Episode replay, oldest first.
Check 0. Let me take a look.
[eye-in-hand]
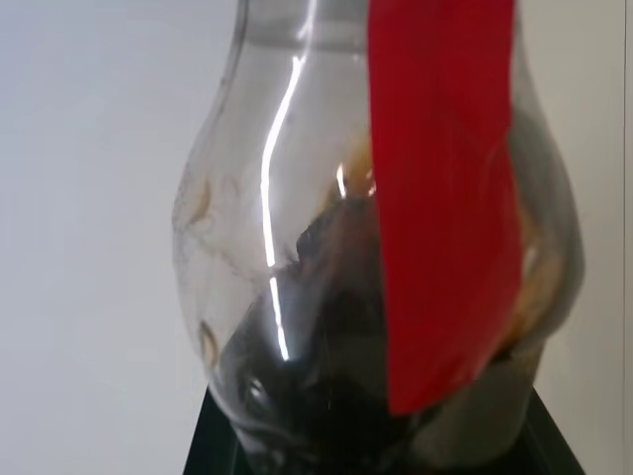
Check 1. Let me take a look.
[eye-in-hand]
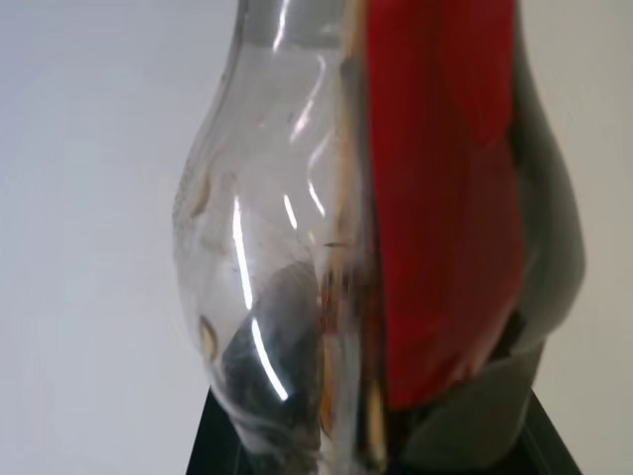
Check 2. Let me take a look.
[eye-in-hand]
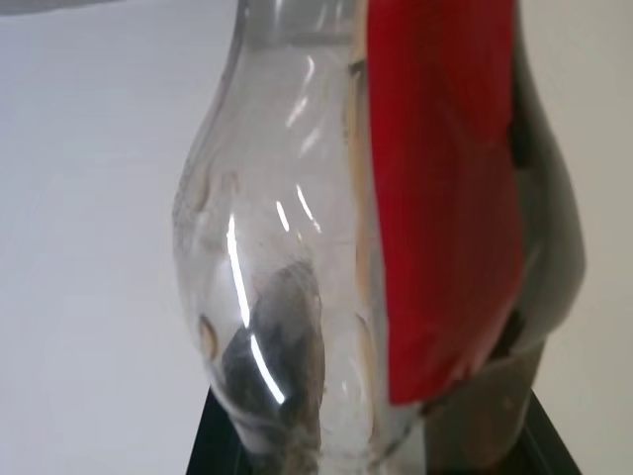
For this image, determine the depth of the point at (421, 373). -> Somewhere near 8.0 centimeters.
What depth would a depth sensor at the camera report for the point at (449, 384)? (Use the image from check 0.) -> About 6.6 centimeters.
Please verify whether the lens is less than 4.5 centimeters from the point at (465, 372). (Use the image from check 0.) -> no
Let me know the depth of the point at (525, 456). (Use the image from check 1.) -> 5.8 centimeters from the camera.
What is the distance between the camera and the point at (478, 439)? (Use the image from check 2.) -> The depth is 6.0 centimeters.
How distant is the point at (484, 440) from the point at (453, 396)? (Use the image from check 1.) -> The distance is about 0.7 centimeters.
